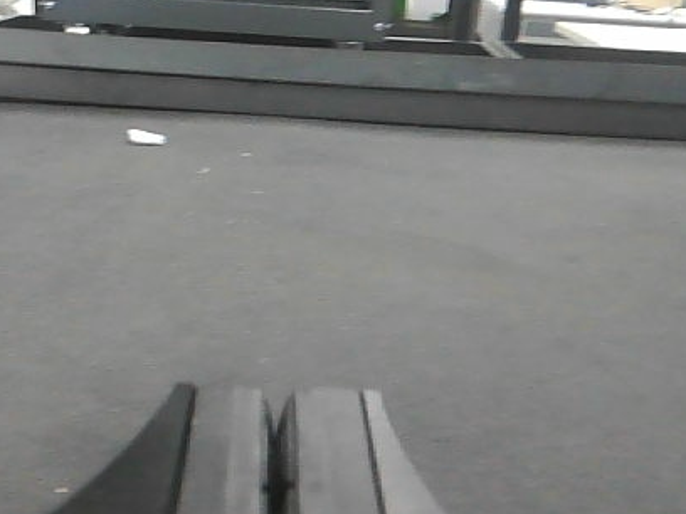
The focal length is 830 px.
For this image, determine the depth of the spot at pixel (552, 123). 0.996 meters
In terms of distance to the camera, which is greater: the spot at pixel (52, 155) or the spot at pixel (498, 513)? the spot at pixel (52, 155)
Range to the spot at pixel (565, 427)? 0.407 meters
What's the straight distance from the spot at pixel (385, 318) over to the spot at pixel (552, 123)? 0.572 meters
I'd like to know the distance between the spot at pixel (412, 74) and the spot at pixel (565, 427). 0.634 meters
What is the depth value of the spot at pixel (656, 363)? 0.480 meters
